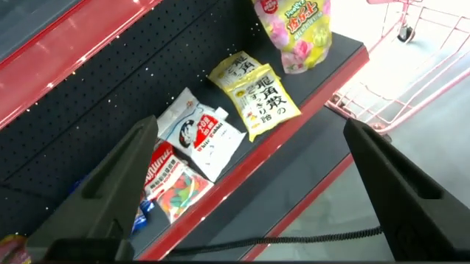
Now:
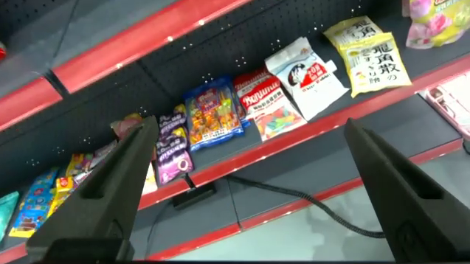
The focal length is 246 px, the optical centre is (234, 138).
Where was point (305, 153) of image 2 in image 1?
[239, 196]
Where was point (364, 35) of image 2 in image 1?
[245, 72]
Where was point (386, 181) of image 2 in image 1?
on the gripper
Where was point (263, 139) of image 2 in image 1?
[172, 221]
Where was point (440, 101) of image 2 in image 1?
[340, 105]
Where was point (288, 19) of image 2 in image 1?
[162, 75]
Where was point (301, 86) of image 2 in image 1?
[195, 146]
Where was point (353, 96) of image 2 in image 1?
[251, 140]
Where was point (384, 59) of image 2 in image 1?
[268, 93]
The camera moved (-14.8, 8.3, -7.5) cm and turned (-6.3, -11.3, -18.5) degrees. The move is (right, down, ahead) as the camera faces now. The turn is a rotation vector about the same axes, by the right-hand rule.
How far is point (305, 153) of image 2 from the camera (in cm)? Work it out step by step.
In image 1: (239, 196)
Lens distortion: small
Without the rotation = (239, 196) rotated by (6.3, 11.3, 18.5) degrees = (272, 176)
Disparity in x = 272 − 305 = -33 px
Pixels from centre = 272 − 234 = 38 px
Depth = (focal length × move right − pixels from centre × move ahead) / disparity = (246 × (-14.8) − 38 × (-7.5)) / (-33) = (-3640.8 − (-285)) / (-33) = -3355.8 / (-33) = 101.7 cm
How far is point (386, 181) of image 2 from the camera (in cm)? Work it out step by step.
In image 1: it moves with the camera, so can't triangulate
Depth ≈ 9.3 cm
